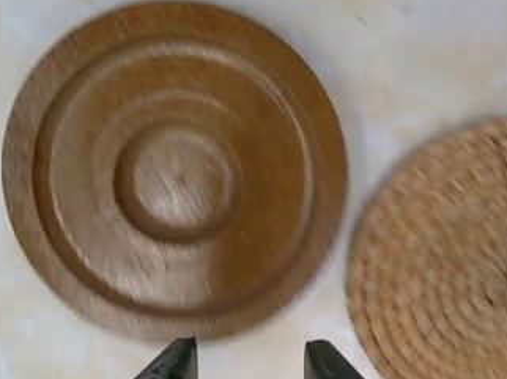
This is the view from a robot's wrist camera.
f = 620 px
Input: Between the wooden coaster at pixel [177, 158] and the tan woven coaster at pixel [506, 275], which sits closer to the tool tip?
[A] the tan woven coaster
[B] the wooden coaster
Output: [B] the wooden coaster
